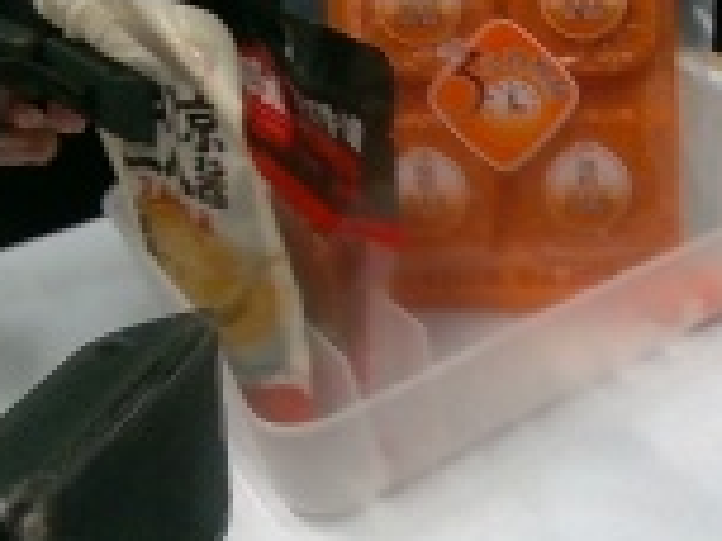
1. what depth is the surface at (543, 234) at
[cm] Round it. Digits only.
44
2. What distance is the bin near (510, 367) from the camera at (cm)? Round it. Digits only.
37
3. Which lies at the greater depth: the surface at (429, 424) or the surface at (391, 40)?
surface at (391, 40)
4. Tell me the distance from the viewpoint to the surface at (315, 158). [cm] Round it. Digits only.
36
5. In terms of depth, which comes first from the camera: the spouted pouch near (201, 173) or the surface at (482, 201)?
spouted pouch near (201, 173)
